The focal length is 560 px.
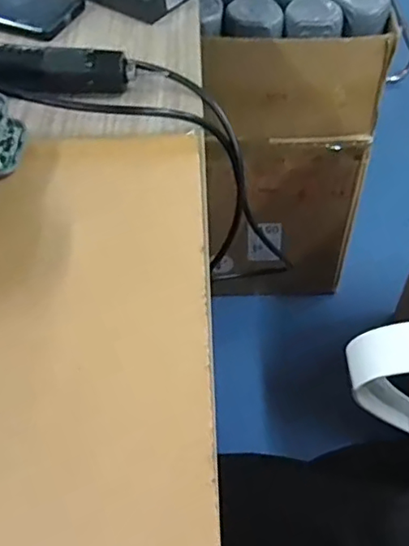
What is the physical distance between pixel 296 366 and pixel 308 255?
0.758 feet

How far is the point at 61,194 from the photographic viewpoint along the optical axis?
416 millimetres

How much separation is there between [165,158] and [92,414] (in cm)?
20.6

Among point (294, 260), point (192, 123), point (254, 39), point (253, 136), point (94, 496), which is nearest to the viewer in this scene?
point (94, 496)

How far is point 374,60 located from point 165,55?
0.422m

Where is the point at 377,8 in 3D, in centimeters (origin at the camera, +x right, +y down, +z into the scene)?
(25.2, -38.3, 80.4)

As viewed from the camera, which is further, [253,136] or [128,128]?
[253,136]

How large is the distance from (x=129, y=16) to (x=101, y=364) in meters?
0.395

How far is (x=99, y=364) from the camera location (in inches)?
12.91

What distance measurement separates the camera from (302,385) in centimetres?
111.5

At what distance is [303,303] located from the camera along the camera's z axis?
3.996 feet

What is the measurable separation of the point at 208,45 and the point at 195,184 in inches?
18.19

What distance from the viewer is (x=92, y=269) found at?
0.378m

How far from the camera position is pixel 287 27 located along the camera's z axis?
799mm

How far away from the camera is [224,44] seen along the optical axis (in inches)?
31.43

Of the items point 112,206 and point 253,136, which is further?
point 253,136

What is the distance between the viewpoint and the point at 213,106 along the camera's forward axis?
0.489 meters

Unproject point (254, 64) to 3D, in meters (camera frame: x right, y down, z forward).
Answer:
(0.074, -0.302, 0.821)

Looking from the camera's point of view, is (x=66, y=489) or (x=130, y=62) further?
(x=130, y=62)

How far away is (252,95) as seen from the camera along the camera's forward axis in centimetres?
85.3

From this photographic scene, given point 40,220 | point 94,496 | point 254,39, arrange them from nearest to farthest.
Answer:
point 94,496, point 40,220, point 254,39

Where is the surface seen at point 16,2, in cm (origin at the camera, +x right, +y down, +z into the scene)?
(-18.2, -26.5, 57.8)

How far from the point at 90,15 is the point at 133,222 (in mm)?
296
